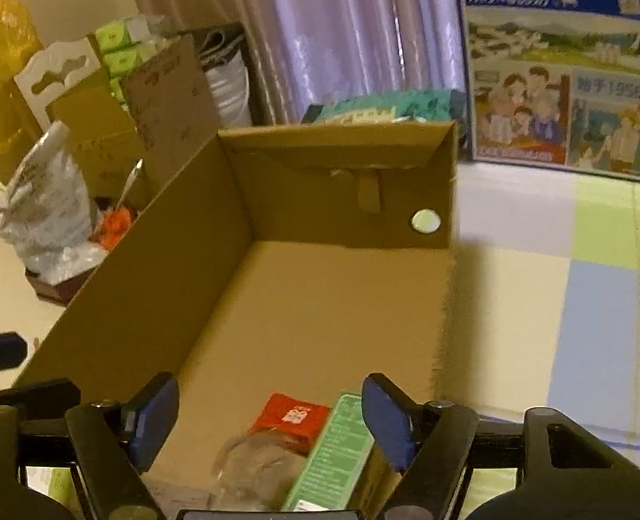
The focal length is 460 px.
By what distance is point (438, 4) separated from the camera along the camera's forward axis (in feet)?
3.95

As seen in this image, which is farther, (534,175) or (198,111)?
(198,111)

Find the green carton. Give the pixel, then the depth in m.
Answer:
(334, 453), 0.232 m

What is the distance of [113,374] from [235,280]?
0.17 meters

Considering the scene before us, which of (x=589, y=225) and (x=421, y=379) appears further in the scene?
(x=589, y=225)

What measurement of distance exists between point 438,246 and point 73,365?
314 millimetres

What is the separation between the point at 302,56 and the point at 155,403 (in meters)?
1.56

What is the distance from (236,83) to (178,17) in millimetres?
506

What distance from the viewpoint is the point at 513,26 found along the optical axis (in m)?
0.39

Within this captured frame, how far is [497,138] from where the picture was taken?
485mm

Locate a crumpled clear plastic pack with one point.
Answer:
[252, 470]

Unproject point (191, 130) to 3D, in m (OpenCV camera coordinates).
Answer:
(-0.345, -0.357, 1.208)

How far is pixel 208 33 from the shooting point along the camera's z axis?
1.34m

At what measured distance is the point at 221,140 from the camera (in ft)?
1.30

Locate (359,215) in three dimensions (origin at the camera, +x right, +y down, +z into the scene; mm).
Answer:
(36, -39, 415)

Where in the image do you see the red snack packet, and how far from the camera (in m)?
[293, 415], 0.296 m

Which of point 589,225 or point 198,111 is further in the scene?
point 198,111

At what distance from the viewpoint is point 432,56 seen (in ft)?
4.34

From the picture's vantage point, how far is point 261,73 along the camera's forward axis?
1501 millimetres

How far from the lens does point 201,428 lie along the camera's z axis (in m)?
0.32
